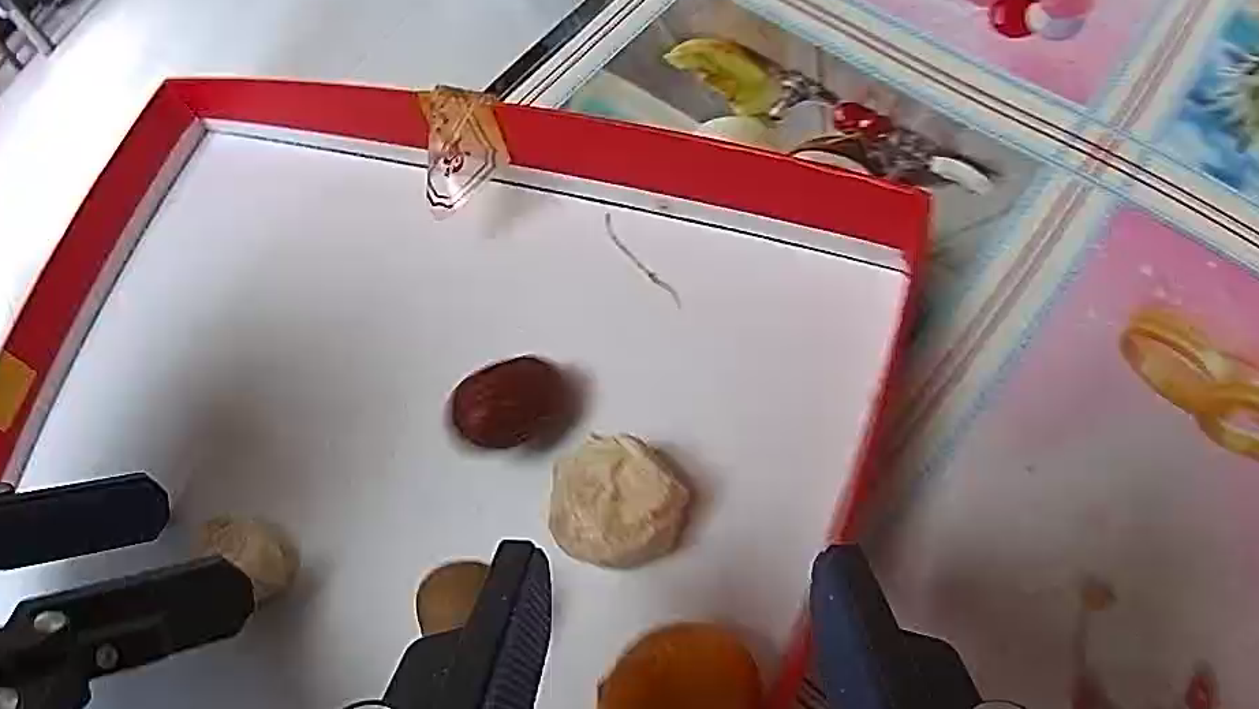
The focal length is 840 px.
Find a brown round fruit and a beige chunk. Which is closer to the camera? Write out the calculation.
Brown round fruit: at (683, 694), depth ≈ 13.1 cm
Beige chunk: at (621, 503), depth ≈ 16.0 cm
Depths: 13.1 < 16.0
Closer: brown round fruit
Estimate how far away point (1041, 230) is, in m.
0.189
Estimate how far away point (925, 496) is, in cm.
16.9
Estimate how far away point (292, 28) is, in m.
1.879
